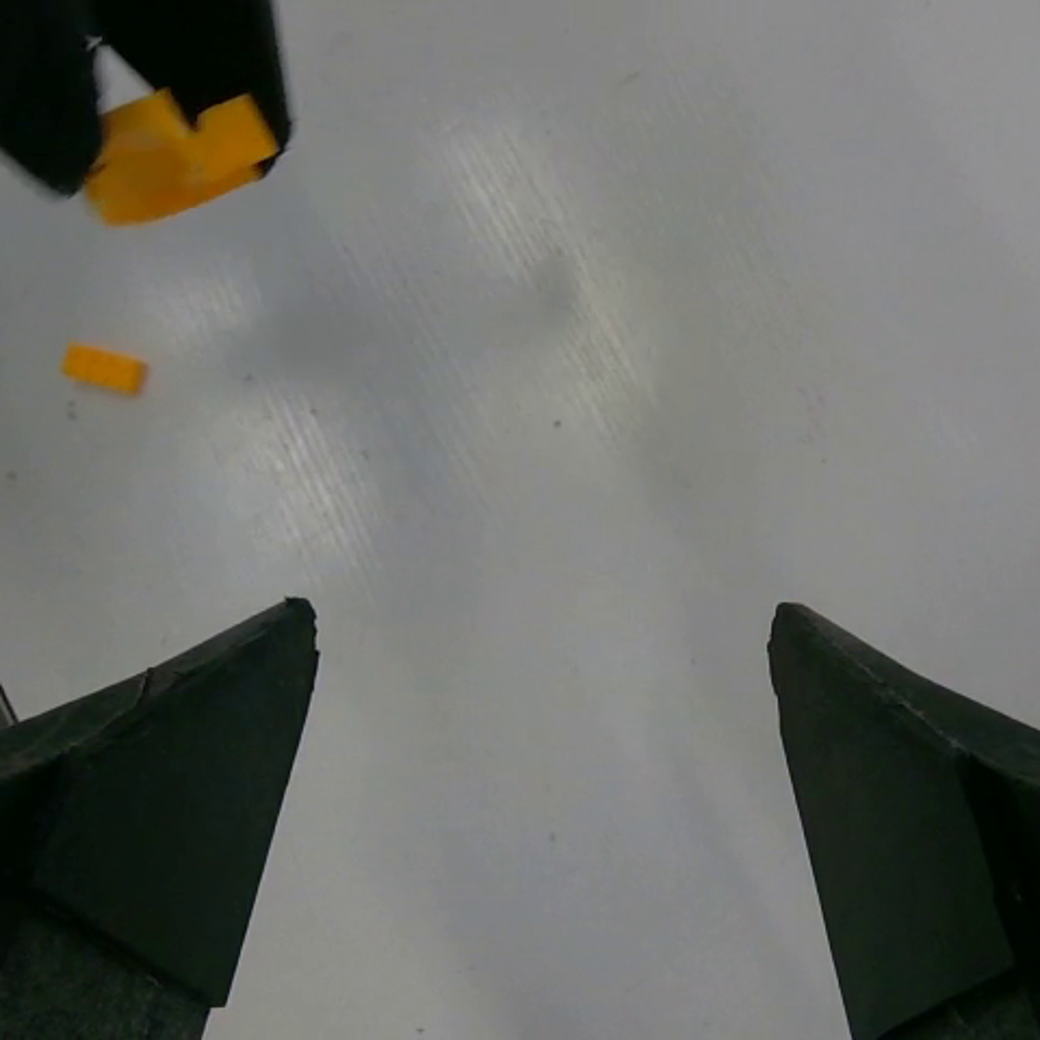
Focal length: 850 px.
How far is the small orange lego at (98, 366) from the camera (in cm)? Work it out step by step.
Actual size: about 3.6 cm
Opposite edges: (66, 357), (143, 380)
Size in pixels = sqrt((143 - 66)^2 + (380 - 357)^2) = 80 px
Distance from the camera = focal length * actual size / size in pixels = 850 * 3.6 / 80 = 38.2 cm
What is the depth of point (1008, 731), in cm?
8.9
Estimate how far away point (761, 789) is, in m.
0.38
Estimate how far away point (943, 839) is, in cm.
8.0
